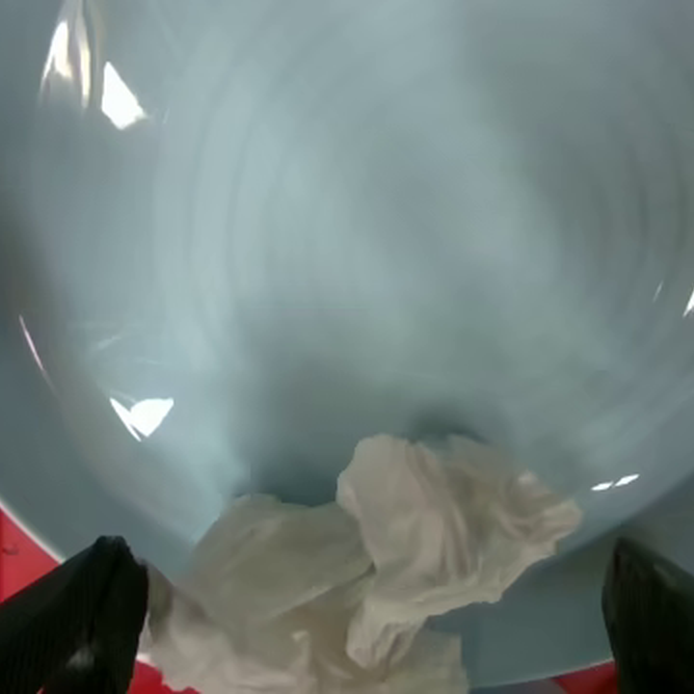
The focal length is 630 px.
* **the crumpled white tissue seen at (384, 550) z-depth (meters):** 0.105
